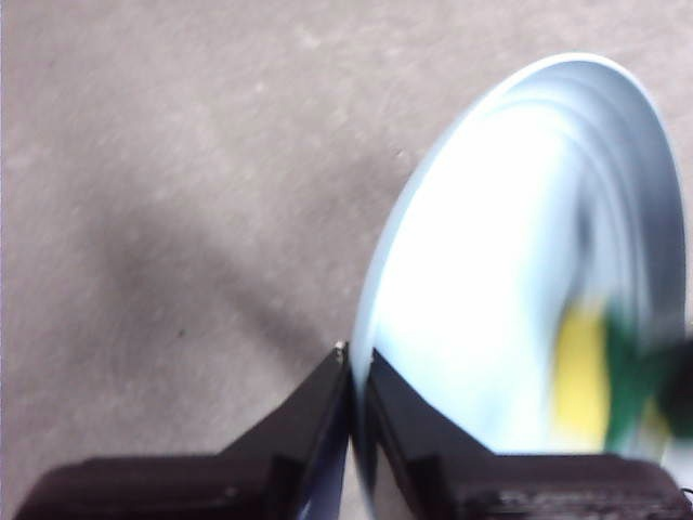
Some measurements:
How far does the plate at (x=487, y=293) lie from the point of view of this shot?
1. 0.351m 2. 0.177m 3. 0.695m
2.
quick check: the surface at (x=20, y=211) or the surface at (x=556, y=180) closer to cam?
1. the surface at (x=20, y=211) 2. the surface at (x=556, y=180)
2.
How far back from the lens is the surface at (x=523, y=31)?
1. 0.275m 2. 0.535m
2.
Is the camera closer to the surface at (x=509, y=309) than to the surface at (x=187, y=261)?
1. Yes 2. No
1.
Checking: how far is the surface at (x=47, y=242) from my camera right now?
1. 0.184m 2. 0.572m 3. 0.324m 4. 0.104m
3.
